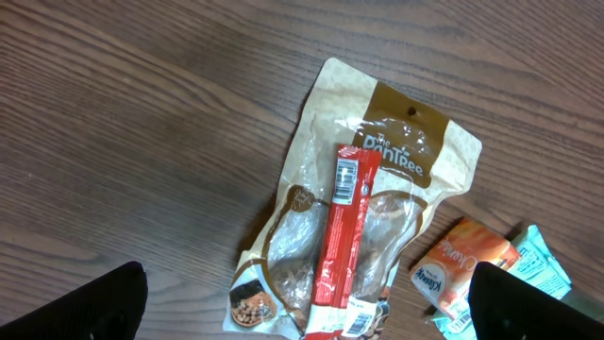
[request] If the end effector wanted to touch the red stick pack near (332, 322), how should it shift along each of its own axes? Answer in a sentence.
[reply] That's 2.4 cm right, 14.3 cm down and 9.4 cm forward.
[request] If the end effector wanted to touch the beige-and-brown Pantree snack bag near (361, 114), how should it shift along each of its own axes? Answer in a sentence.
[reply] That's 4.5 cm right, 0.8 cm up and 15.5 cm forward.
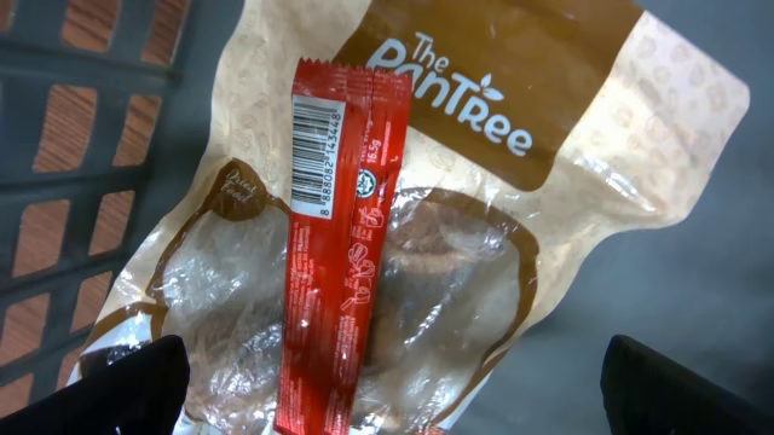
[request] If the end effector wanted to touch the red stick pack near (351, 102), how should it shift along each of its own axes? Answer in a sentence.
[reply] That's 0.9 cm left, 5.4 cm up and 3.6 cm forward.
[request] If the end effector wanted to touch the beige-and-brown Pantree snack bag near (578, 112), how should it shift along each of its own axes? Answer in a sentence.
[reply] That's 5.5 cm right, 5.0 cm up and 4.4 cm forward.
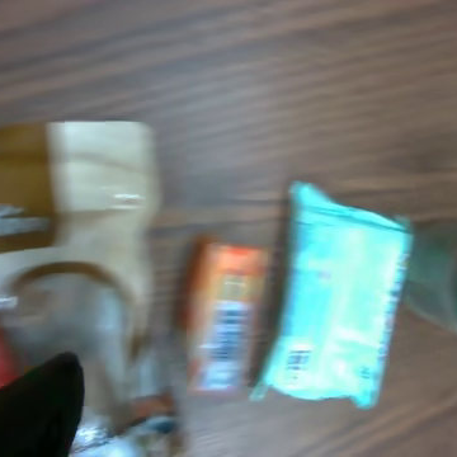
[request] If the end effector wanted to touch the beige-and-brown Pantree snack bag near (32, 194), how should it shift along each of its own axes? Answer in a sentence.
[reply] That's 11.3 cm left, 0.0 cm up and 11.3 cm forward.
